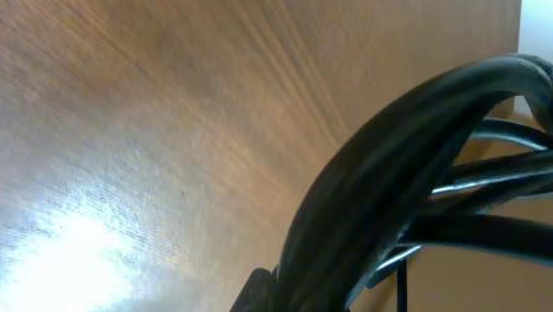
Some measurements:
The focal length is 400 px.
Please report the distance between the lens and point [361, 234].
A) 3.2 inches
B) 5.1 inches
A)

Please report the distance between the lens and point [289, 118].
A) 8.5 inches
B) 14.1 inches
B)

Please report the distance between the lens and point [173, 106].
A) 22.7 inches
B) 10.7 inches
B)

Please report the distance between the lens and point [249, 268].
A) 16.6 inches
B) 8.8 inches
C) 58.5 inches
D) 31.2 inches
A)

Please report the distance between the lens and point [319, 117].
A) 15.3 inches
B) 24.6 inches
A)

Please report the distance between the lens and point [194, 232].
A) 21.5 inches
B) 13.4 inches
B)

